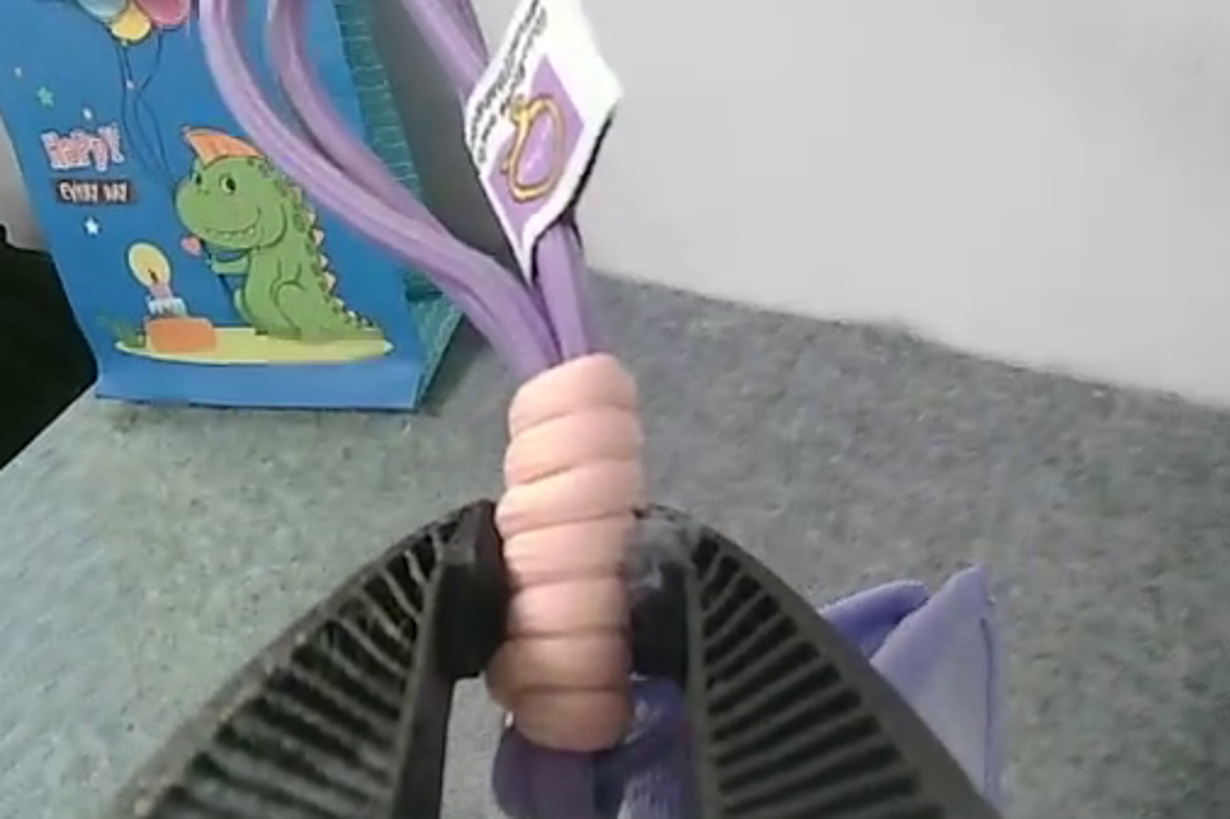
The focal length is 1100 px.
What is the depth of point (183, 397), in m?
0.48
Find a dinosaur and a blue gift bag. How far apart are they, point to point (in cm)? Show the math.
Dinosaur: at (246, 215), depth ≈ 44.7 cm
Blue gift bag: at (166, 227), depth ≈ 46.3 cm
Difference across the image ≈ 3.8 cm
Depth difference = 46.3 − 44.7 = 1.6 cm
Straight-line distance = √(difference across the image² + depth difference²) = √(3.8² + 1.6²) = 4.1 cm
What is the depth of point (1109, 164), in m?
0.35
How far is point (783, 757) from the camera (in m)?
0.09
